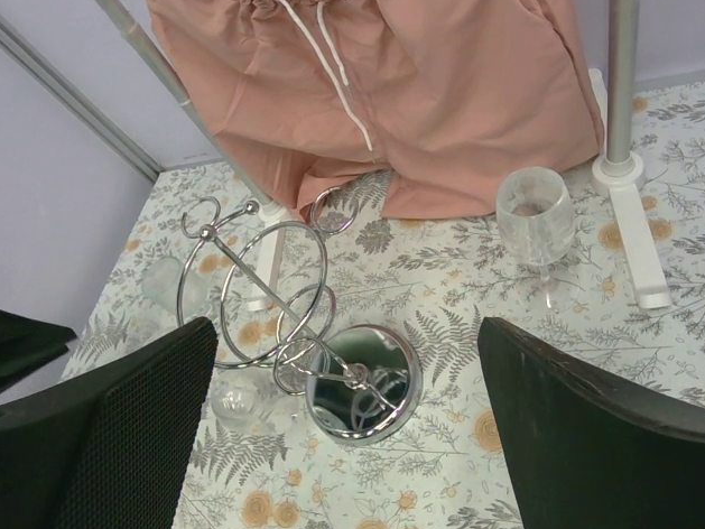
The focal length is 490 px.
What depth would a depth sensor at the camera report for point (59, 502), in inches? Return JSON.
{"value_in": 2.8}
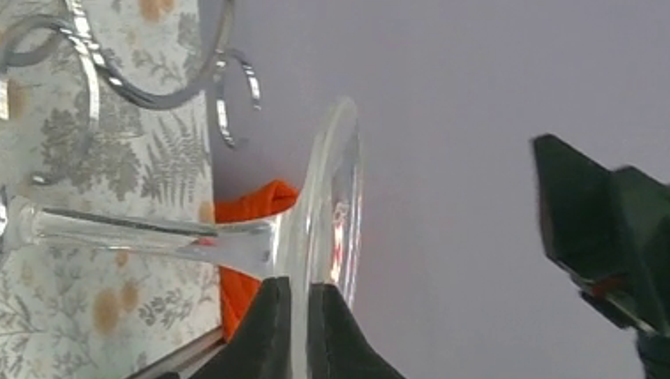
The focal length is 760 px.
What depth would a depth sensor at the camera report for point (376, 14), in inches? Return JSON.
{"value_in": 34.6}
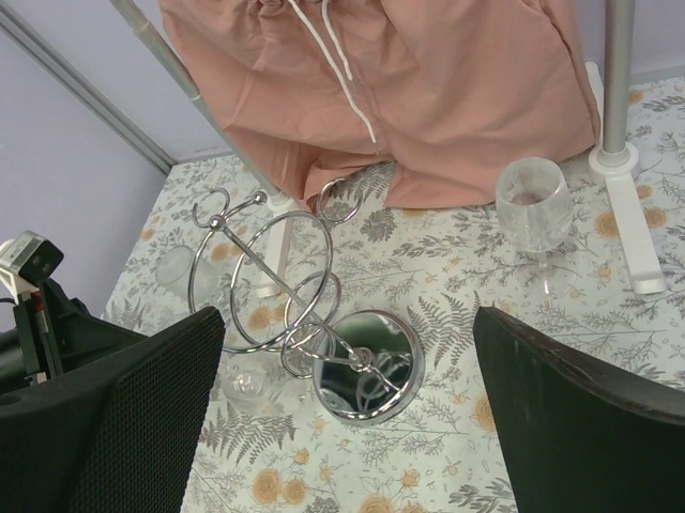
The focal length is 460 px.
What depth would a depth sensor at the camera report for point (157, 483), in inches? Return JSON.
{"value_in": 4.0}
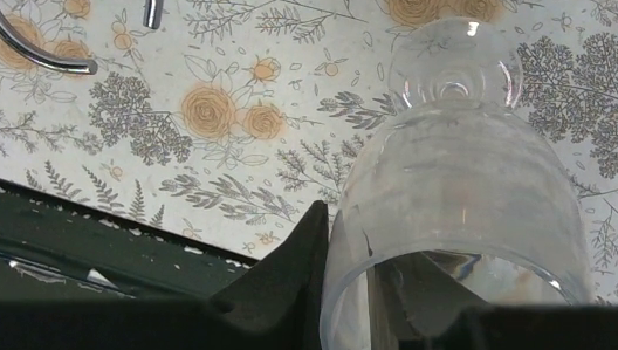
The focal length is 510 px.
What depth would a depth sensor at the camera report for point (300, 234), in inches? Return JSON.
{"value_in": 4.6}
